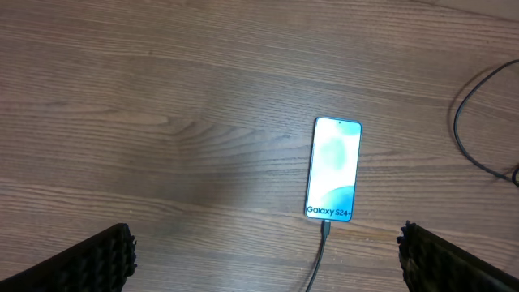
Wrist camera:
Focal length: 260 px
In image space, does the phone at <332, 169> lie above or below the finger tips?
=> The phone at <332, 169> appears above the finger tips in the image.
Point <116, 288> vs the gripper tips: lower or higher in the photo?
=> In the photo, point <116, 288> appears lower than the gripper tips.
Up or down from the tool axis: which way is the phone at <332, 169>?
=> In the gripper frame, the vertical direction toward the phone at <332, 169> is down.
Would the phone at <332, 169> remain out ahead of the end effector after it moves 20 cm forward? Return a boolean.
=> True
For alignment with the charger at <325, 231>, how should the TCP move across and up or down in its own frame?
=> The in-plane displacement from the gripper axis to the charger at <325, 231> amounts to 10.2 cm to the right and 22.7 cm down.
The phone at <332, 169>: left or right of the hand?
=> Right, that's it.
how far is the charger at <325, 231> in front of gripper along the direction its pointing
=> Something like 24.0 cm.
